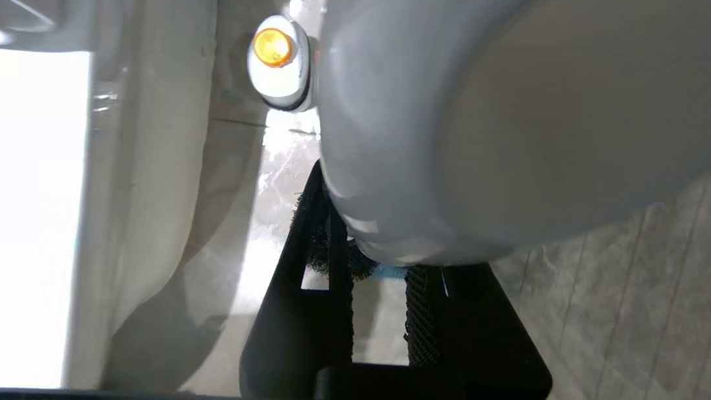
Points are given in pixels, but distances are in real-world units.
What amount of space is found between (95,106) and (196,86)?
36.3cm

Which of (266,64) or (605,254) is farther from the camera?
(605,254)

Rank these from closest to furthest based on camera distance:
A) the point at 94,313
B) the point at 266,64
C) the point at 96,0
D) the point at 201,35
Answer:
the point at 96,0 → the point at 94,313 → the point at 266,64 → the point at 201,35

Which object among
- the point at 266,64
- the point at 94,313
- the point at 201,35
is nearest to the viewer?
the point at 94,313

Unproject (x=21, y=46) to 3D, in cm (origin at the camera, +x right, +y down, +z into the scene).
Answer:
(-17.1, -7.9, 20.0)

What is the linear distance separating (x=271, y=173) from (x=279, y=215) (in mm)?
64

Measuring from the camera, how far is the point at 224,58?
0.597 meters

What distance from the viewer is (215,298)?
0.656 meters

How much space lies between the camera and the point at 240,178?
62.4cm

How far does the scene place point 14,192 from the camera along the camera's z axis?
0.714 feet

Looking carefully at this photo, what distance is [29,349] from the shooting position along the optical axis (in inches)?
9.23

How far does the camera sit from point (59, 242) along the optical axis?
224mm

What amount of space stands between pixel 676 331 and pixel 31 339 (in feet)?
2.694

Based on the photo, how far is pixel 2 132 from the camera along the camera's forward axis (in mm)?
211

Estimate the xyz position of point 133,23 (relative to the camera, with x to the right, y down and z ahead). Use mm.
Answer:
(-138, -110, 248)

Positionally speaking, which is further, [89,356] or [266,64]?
[266,64]

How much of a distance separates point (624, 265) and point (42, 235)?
2.367 feet

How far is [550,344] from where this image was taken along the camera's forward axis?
65.9 centimetres

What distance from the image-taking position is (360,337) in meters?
0.674

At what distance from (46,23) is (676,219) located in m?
0.778

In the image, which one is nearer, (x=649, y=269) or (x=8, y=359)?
(x=8, y=359)

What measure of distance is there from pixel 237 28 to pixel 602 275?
2.154ft

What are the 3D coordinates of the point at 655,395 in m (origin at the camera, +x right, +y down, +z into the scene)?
(0.473, 0.308, 0.685)
